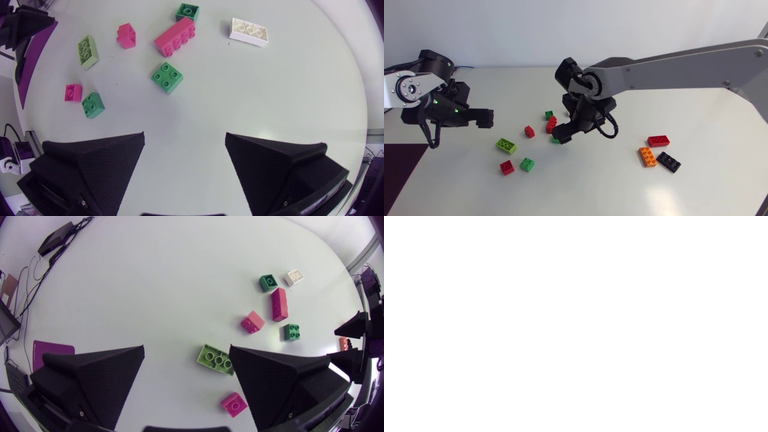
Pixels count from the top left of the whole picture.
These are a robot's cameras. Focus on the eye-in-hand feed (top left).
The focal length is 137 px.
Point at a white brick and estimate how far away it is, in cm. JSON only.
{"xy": [248, 31], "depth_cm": 18.3}
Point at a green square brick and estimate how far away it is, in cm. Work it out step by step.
Position in the image: (166, 78)
Opposite edges: (159, 86), (175, 68)
Apparent span = sqrt((175 - 159)^2 + (86 - 68)^2) = 24 px
Physical span ≈ 3.2 cm
Depth = focal length * physical span / apparent span = 137 * 3.2 / 24 = 18.3 cm
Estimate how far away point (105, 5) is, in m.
0.227
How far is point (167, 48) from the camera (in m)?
0.173
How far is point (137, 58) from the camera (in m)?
0.203
